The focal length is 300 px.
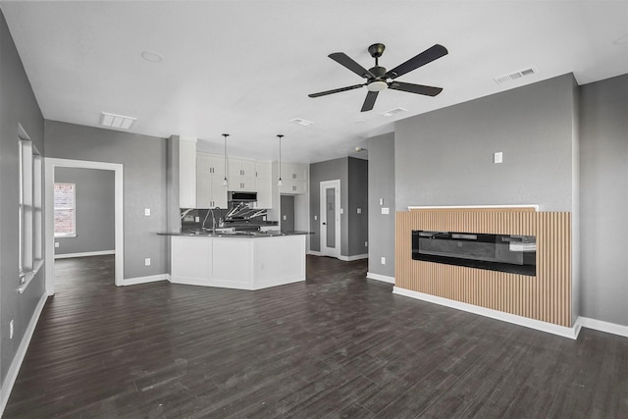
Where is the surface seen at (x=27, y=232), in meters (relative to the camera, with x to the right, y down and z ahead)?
(-3.40, 0.27, 3.53)

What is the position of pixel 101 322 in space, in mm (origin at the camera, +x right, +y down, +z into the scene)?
(-2554, 1356, 3570)

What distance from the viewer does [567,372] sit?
8.05ft

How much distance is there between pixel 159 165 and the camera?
5.77 m

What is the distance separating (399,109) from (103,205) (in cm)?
921

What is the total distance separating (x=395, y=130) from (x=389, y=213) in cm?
156

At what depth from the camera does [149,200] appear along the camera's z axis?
223 inches

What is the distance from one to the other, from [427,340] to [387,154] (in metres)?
3.48

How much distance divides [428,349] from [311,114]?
3.37 meters

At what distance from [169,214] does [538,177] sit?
19.3 ft

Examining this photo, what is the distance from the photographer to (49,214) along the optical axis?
15.2 ft

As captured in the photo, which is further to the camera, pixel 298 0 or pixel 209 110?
pixel 209 110

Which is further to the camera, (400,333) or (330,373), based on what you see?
(400,333)

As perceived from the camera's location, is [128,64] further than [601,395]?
Yes

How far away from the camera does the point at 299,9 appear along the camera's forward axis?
2.13 meters

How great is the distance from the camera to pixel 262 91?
11.7ft

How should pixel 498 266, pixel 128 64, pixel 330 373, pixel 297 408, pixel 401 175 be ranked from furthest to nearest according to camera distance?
pixel 401 175, pixel 498 266, pixel 128 64, pixel 330 373, pixel 297 408

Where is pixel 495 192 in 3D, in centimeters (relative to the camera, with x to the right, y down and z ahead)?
(227, -21, 372)

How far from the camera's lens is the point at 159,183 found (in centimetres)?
577

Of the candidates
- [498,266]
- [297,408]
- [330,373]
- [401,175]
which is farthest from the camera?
[401,175]

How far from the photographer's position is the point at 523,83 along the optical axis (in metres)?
3.40

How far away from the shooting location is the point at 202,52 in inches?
106

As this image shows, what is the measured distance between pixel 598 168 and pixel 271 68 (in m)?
3.78
